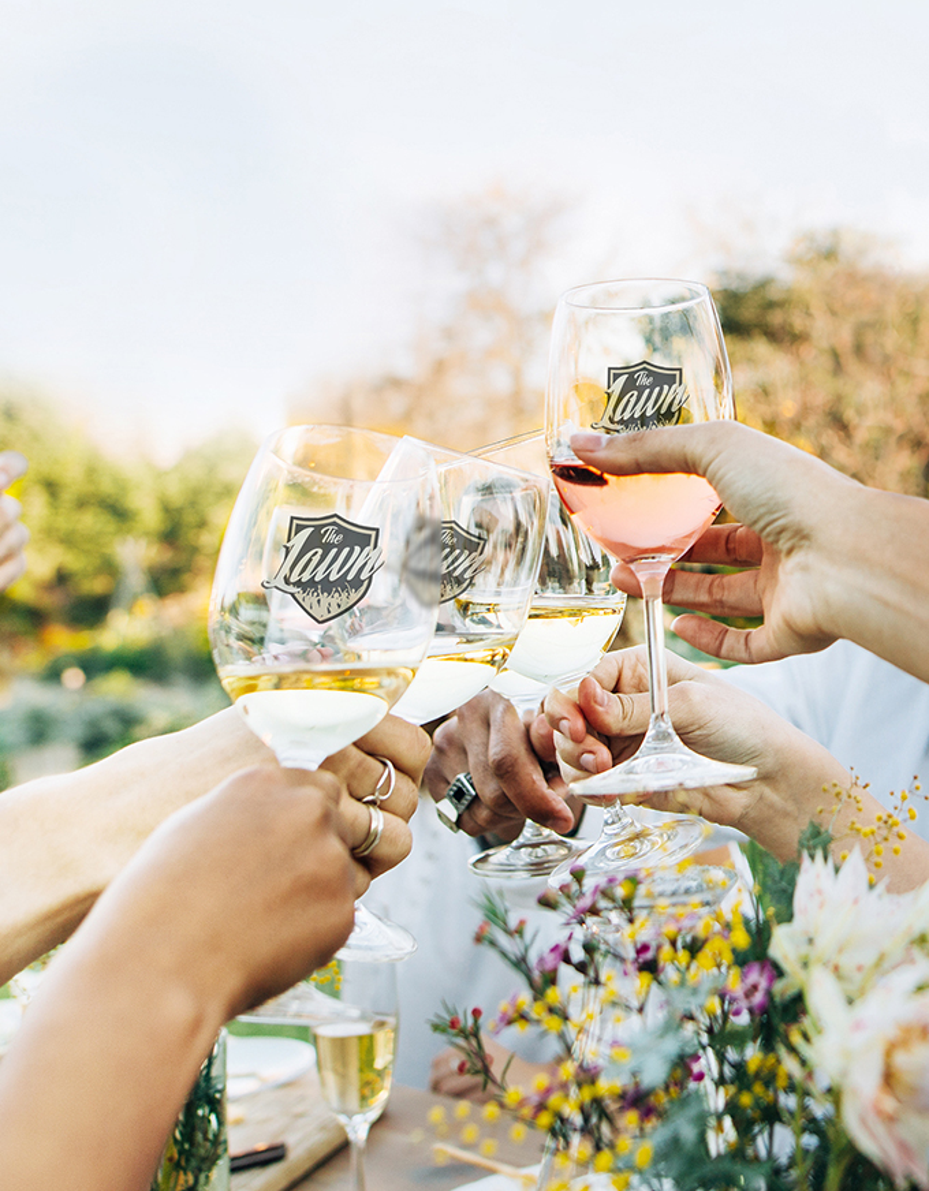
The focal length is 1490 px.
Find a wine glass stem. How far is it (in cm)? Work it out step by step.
Location: (655, 646)
Endpoints: (650, 559), (660, 740)
Size in the image = sqrt((660 - 650)^2 + (740 - 559)^2) = 181 px
Actual size: about 7.8 cm
Depth = focal length * actual size / size in the image = 1490 * 7.8 / 181 = 64.2 cm
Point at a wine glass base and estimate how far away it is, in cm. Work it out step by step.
Location: (660, 775)
Endpoints: (570, 786), (753, 766)
Size in the image = sqrt((753 - 570)^2 + (786 - 766)^2) = 184 px
Actual size: about 7.2 cm
Depth = focal length * actual size / size in the image = 1490 * 7.2 / 184 = 58.3 cm
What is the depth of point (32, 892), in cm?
62.4
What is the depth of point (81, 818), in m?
0.645
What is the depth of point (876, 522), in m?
0.580
